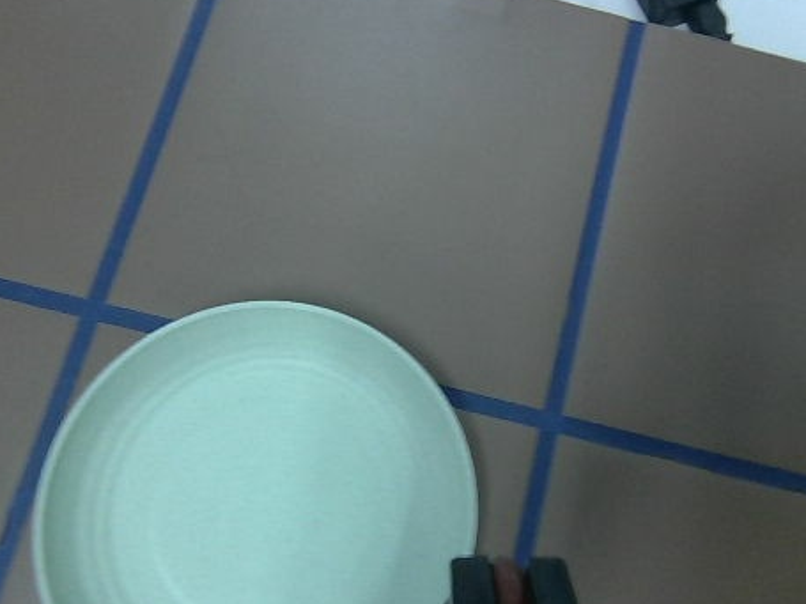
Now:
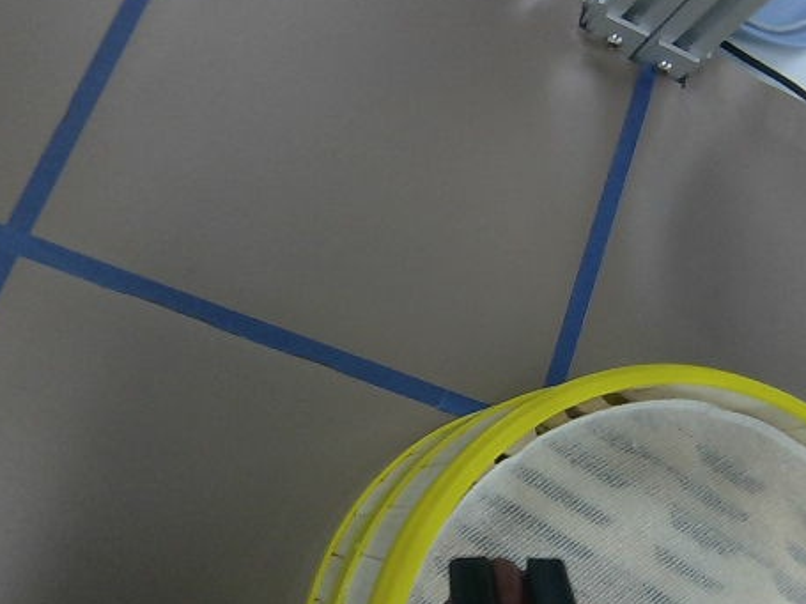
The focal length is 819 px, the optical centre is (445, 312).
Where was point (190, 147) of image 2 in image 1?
[666, 319]
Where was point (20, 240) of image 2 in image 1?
[556, 420]
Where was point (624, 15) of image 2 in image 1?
out of view
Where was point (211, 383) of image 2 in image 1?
[723, 521]
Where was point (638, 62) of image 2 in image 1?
out of view
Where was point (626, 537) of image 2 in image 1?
out of view
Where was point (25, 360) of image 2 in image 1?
[580, 519]
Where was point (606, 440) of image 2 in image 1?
out of view
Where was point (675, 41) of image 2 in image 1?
out of view
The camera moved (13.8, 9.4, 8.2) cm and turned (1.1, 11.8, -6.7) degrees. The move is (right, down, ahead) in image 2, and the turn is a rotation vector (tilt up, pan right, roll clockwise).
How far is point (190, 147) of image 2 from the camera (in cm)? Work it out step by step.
Same point in image 1: (666, 319)
Lens distortion: small
With the camera's turn undone = (666, 319) rotated by (-1.1, -11.8, 6.7) degrees = (490, 350)
Disparity in x = 490 - 190 = 300 px
Pixels from centre = 490 - 445 = 45 px
Depth = (focal length * move right - pixels from centre * move ahead) / disparity = (819 * 13.8 - 45 * 8.2) / 300 = (11302.2 - 369) / 300 = 10933.2 / 300 = 36.4 cm
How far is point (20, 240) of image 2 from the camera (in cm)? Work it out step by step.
Same point in image 1: (556, 420)
Lens distortion: small
With the camera's turn undone = (556, 420) rotated by (-1.1, -11.8, 6.7) degrees = (373, 438)
Disparity in x = 373 - 20 = 353 px
Pixels from centre = 373 - 445 = -72 px
Depth = (focal length * move right - pixels from centre * move ahead) / disparity = (819 * 13.8 - (-72) * 8.2) / 353 = (11302.2 - (-590.4)) / 353 = 11892.6 / 353 = 33.7 cm
